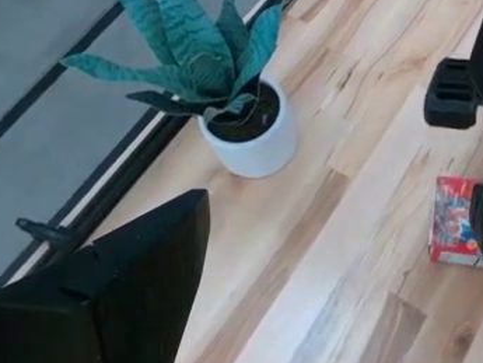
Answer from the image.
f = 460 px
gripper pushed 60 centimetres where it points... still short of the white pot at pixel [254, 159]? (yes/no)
No
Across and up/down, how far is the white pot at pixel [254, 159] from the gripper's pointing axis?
Left by 6 centimetres; down by 14 centimetres
